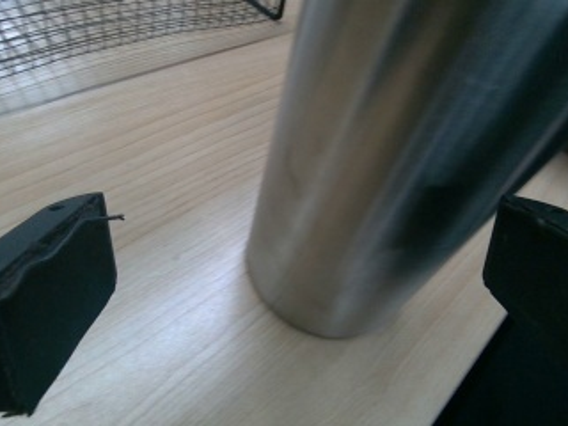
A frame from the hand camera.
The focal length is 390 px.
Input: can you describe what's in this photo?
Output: a shiny metal cylinder stands on a light wood-look surface between two dark gripper fingers, with some black wire mesh in the background.
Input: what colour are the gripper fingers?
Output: black
Input: What is the depth value of the cup at column 394, row 167, in inches? Round it. Just the number.
Output: 4
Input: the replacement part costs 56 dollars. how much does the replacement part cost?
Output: 56 dollars
Input: Compute the norm of the vector from point column 396, row 45 to point column 426, row 142. Measure in inches. Round it. Just the number.
Output: 1
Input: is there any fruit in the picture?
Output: no, there isn't
Input: What's the spatial distance between point column 394, row 80 and the cup at column 394, row 167, in inches? Round it. Just the number.
Output: 1
Input: How far does point column 451, row 73 sit from point column 412, row 149, in inches? Round it. Just the number.
Output: 1
